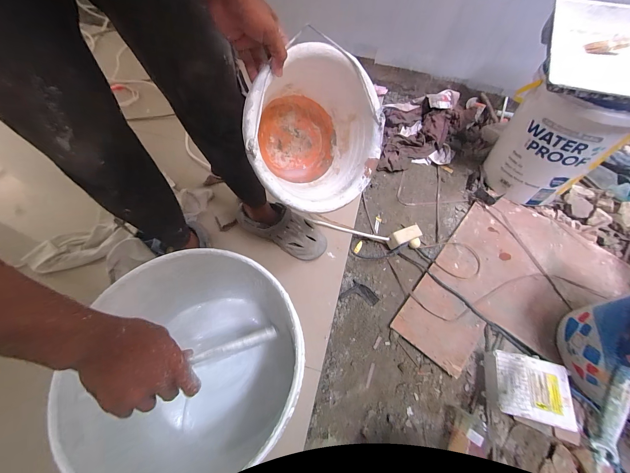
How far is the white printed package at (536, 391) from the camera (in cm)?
63.6
